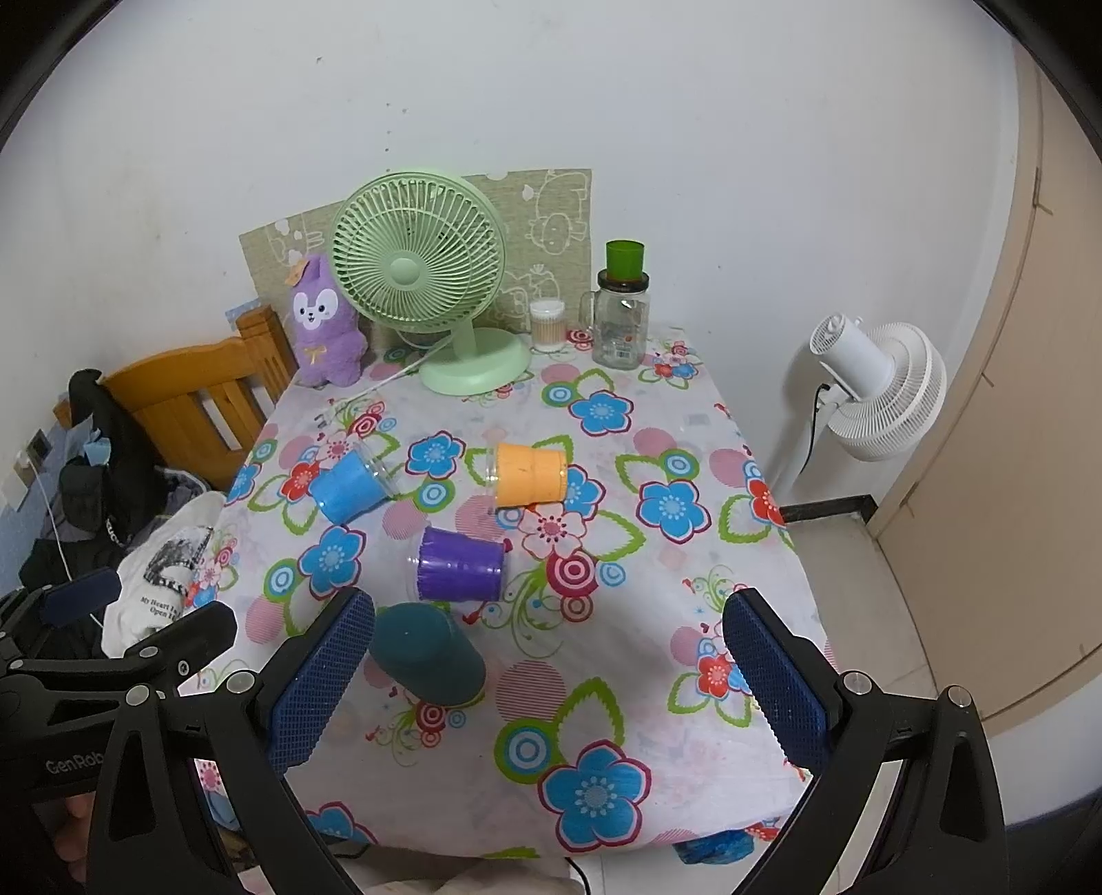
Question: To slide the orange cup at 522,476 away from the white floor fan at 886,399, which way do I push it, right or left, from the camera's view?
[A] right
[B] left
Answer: [B] left

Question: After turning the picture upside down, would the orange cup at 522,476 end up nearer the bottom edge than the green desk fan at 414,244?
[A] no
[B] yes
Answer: [A] no

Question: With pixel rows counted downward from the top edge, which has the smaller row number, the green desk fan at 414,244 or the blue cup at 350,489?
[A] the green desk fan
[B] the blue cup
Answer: [A] the green desk fan

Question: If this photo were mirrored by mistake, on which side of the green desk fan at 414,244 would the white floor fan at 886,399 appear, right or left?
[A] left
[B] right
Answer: [A] left

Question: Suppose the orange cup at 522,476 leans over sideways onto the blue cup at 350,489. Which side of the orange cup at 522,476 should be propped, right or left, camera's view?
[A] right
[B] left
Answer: [B] left

